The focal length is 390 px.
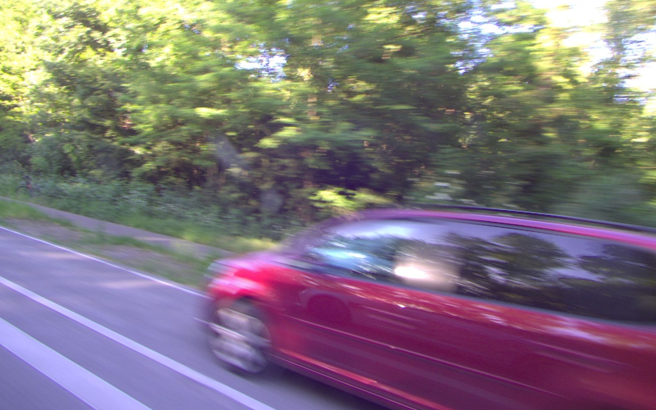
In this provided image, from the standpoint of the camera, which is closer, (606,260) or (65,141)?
(606,260)

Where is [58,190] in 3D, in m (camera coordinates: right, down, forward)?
(-11.46, -0.61, 16.21)

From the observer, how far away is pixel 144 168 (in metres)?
16.1

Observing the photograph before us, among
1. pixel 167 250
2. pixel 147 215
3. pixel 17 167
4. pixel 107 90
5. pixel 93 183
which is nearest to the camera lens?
pixel 167 250

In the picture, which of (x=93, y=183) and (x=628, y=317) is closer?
(x=628, y=317)

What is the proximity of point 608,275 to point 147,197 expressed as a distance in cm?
1460

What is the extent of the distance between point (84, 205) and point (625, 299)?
55.8ft

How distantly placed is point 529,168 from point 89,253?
13.6m

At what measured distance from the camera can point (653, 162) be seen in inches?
498

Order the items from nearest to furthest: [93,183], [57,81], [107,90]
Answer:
1. [93,183]
2. [107,90]
3. [57,81]

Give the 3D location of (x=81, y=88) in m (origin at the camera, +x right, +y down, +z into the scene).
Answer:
(-10.89, -4.98, 16.88)

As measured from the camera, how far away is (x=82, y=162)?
18782 mm

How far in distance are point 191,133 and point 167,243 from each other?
3.95 m

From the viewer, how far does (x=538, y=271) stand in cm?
241

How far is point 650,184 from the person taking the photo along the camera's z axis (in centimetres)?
1119

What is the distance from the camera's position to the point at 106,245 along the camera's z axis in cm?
910

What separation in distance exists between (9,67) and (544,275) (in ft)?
98.0

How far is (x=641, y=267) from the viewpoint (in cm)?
211

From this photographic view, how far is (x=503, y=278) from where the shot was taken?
8.44 feet

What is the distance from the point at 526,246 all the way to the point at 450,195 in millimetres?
8007

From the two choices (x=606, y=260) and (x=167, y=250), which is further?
(x=167, y=250)

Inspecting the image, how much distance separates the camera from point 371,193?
44.6ft

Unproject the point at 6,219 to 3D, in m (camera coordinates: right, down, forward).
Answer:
(-9.41, 0.41, 11.12)
